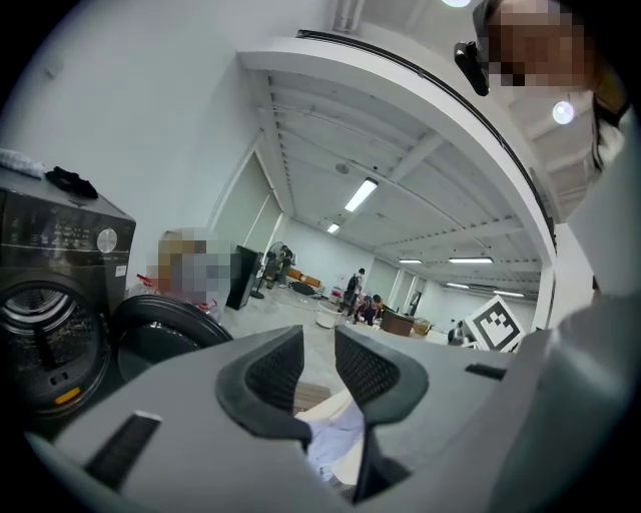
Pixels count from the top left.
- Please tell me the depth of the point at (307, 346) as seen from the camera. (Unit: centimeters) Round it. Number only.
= 218
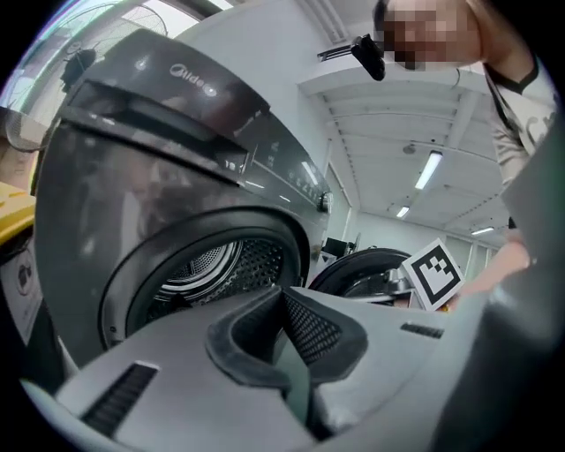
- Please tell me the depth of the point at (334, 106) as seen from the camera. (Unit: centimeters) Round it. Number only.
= 153
